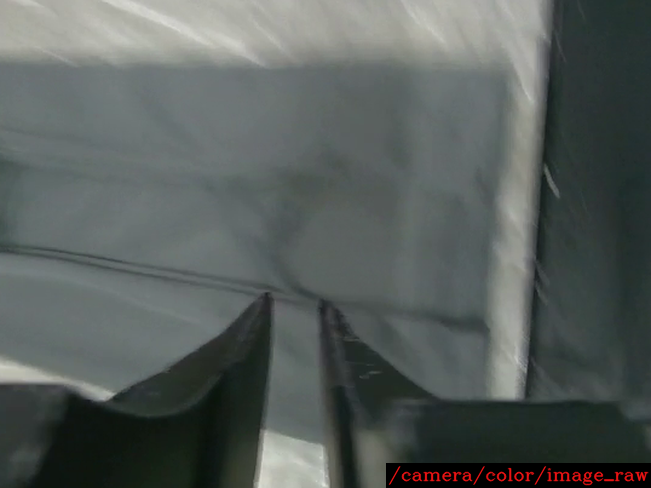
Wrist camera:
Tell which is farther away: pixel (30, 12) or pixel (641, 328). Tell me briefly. Pixel (30, 12), I'd say.
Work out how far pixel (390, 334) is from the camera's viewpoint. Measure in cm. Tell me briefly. Its depth is about 28.6 cm.
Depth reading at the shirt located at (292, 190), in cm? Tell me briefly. Roughly 30.8 cm.
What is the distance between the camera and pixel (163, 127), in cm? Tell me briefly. I'd estimate 33.2 cm.
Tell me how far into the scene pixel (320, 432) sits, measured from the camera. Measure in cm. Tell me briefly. About 29.2 cm.
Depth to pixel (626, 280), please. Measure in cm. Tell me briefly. 25.5 cm from the camera.
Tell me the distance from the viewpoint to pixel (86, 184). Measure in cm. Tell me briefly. Roughly 34.8 cm from the viewpoint.
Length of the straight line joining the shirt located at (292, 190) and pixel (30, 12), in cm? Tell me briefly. About 27.6 cm, straight-line.
